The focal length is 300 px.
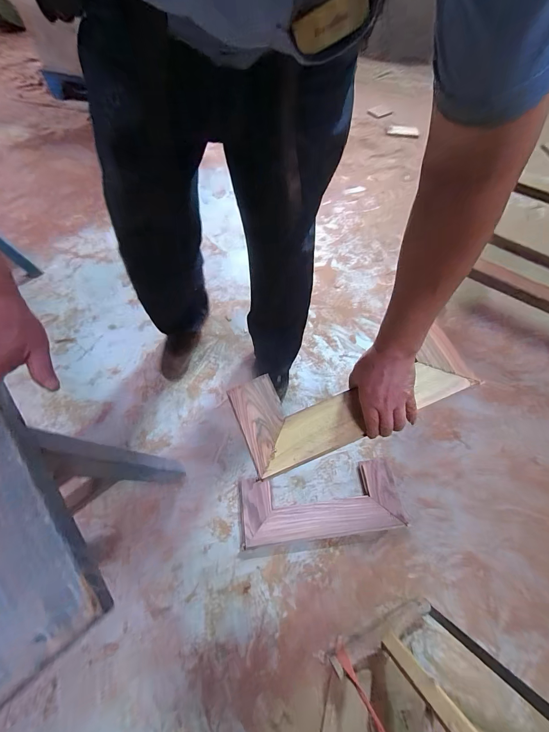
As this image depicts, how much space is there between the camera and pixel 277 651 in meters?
0.638

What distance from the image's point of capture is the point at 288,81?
0.362 m

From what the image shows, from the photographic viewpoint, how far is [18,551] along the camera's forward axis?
0.920 feet

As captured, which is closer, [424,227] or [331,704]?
[424,227]

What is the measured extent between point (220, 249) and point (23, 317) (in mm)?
982

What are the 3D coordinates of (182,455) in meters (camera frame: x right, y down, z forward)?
(-0.253, 0.247, 0.828)

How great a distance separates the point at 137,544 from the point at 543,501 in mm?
1061

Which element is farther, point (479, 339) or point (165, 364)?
point (479, 339)

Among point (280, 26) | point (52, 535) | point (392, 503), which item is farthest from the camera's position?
point (392, 503)

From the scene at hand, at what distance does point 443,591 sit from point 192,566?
1.905 feet

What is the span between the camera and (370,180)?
152.0 centimetres

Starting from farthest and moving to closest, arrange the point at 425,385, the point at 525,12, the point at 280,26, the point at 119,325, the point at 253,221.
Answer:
1. the point at 119,325
2. the point at 253,221
3. the point at 425,385
4. the point at 280,26
5. the point at 525,12

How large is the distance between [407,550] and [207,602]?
478mm

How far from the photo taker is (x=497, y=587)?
709mm

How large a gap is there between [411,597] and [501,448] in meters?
0.482

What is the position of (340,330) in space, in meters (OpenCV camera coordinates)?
(0.232, -0.124, 1.055)

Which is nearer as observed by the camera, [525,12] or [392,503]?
[525,12]

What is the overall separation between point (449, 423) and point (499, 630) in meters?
0.473

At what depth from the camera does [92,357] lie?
0.970m

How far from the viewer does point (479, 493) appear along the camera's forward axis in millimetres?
816

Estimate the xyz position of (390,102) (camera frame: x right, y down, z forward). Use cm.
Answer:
(69.1, -157.1, 179.8)

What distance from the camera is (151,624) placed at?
0.643 m

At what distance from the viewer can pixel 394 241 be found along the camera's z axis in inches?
50.60
